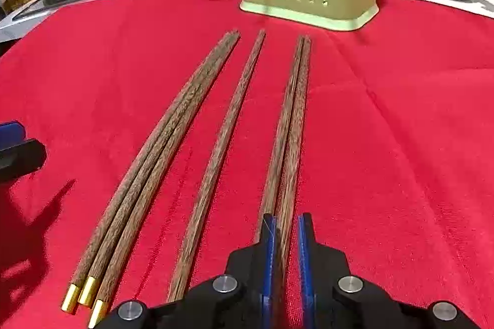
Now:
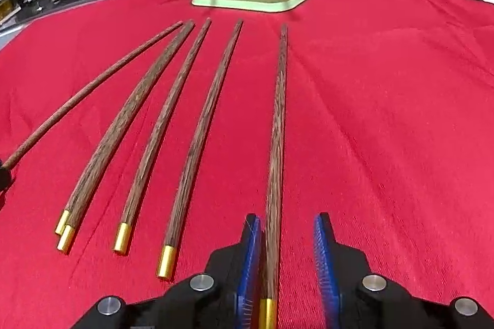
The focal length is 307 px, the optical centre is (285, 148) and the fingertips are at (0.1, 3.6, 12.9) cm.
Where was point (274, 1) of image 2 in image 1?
[340, 18]
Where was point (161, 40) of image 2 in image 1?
[208, 48]
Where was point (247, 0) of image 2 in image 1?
[307, 13]
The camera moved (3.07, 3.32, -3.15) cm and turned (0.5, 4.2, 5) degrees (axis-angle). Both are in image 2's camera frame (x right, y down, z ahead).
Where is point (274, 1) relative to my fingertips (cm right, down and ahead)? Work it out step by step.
In image 1: (340, 18)
Lens distortion: too large to triangulate
Depth ≈ 29.2 cm
Right of the camera ≈ -1.1 cm
Down from the camera ≈ -15.2 cm
From the fingertips = (right, down, depth) - fingertips = (-1.1, -15.2, 29.2) - (0.1, 3.6, 12.9) = (-1.2, -18.8, 16.3) cm
Is that point where the fingertips would close? no
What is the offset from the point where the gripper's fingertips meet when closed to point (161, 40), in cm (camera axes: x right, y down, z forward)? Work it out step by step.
In image 1: (208, 48)
Lens distortion: too large to triangulate
Depth ≈ 27.9 cm
Right of the camera ≈ -12.5 cm
Down from the camera ≈ -11.0 cm
From the fingertips = (right, down, depth) - fingertips = (-12.5, -11.0, 27.9) - (0.1, 3.6, 12.9) = (-12.6, -14.6, 15.0) cm
Is that point where the fingertips would close? no
